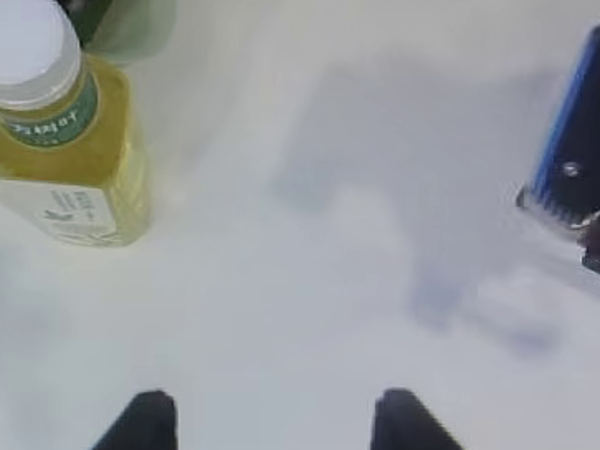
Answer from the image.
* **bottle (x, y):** (53, 128)
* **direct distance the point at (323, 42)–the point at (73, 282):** 21.1 cm
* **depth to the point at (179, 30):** 50.2 cm
